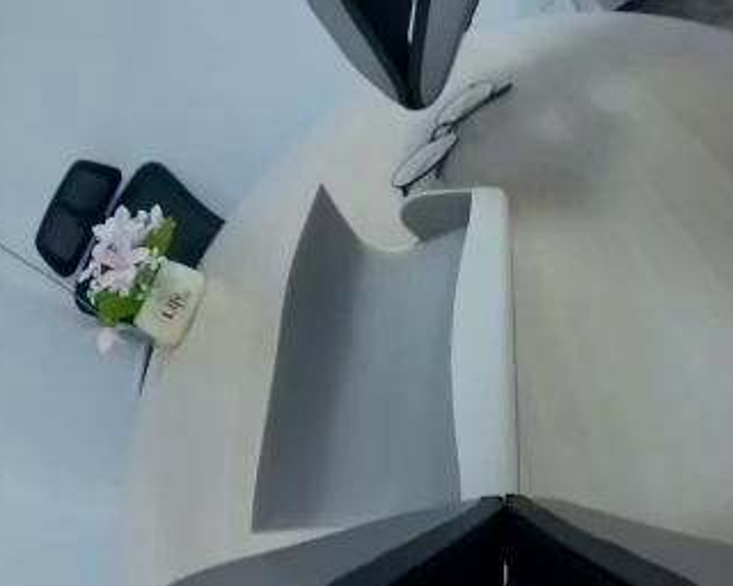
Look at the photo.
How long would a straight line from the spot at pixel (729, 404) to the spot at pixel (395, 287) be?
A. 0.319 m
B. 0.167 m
B.
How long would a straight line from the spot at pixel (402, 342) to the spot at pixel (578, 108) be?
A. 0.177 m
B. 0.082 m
A.
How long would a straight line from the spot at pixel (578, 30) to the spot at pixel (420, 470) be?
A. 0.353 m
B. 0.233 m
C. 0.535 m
A.
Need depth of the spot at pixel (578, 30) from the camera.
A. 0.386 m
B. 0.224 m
B.
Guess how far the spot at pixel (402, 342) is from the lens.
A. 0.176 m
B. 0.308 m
A.
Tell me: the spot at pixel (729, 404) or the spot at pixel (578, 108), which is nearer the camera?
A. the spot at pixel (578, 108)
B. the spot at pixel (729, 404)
B.
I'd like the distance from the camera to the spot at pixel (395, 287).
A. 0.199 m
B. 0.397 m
A.
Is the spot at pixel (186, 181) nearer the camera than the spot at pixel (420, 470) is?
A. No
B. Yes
A.
